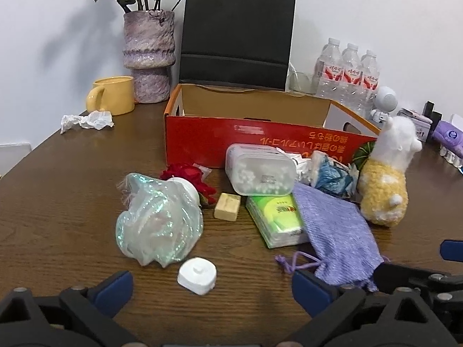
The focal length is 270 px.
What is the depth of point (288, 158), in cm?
25.3
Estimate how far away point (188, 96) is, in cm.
50.2
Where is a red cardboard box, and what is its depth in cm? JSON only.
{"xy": [205, 119], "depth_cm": 30.4}
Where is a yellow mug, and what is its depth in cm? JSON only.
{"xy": [112, 95], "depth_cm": 51.1}
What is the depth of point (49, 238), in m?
0.228
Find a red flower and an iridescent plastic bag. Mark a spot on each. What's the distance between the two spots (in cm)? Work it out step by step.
Red flower: pixel (187, 172), depth ≈ 26.1 cm
Iridescent plastic bag: pixel (160, 227), depth ≈ 18.6 cm
Gap across the image ≈ 5.1 cm
Depth gap = 26.1 - 18.6 = 7.5 cm
Distance = √(gap across the image² + depth gap²) = √(5.1² + 7.5²) = 9.1 cm
